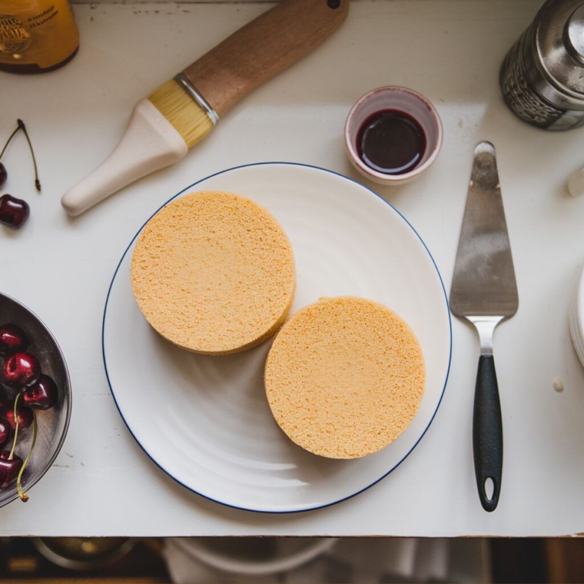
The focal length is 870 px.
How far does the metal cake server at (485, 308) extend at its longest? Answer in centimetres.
26.8 cm
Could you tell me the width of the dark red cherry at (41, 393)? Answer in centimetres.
2.6 cm
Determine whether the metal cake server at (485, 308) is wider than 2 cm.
Yes
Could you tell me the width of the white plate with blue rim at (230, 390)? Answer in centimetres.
25.3 cm
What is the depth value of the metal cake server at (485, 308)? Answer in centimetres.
63.2 cm
